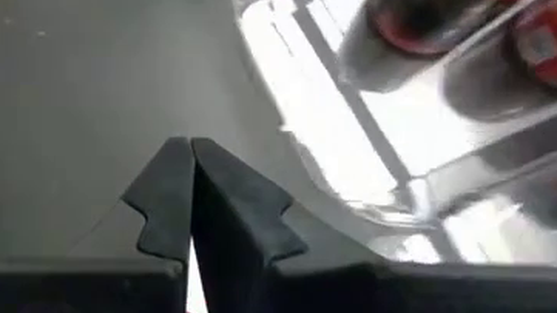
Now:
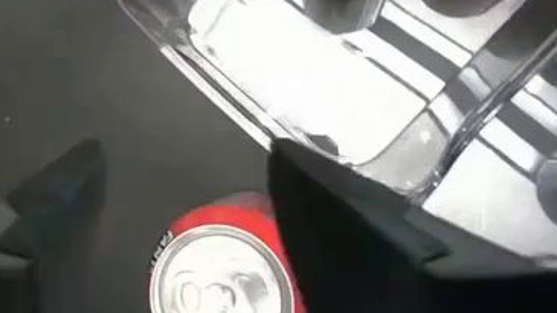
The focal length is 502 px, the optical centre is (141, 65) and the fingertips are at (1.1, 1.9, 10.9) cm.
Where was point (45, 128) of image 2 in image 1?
[73, 56]
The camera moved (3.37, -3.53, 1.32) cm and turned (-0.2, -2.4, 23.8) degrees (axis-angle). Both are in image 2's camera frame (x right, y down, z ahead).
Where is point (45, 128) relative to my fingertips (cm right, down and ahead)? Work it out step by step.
Same point in image 1: (73, 56)
Lens distortion: small
Corrected for the turn = (73, 56) rotated by (0.2, 2.4, -23.8) degrees = (95, 78)
Disparity in x = 95 − 45 = 50 px
Pixels from centre = 95 − 141 = -46 px
Depth = (focal length × move right − pixels from centre × move ahead) / disparity = (502 × 3.37 − (-46) × 1.32) / 50 = (1691.74 − (-60.72)) / 50 = 1752.46 / 50 = 35.0 cm
Right of the camera = (x − centre x) × depth / focal length = (45 − 141) × 35.0 / 502 = -6.7 cm
Down from the camera = (y − centre y) × depth / focal length = (128 − 65) × 35.0 / 502 = 4.4 cm
From the fingertips = (right, down, depth) − fingertips = (-6.7, 4.4, 35.0) − (1.1, 1.9, 10.9) = (-7.8, 2.5, 24.1) cm
Would the fingertips close on that exact spot? no
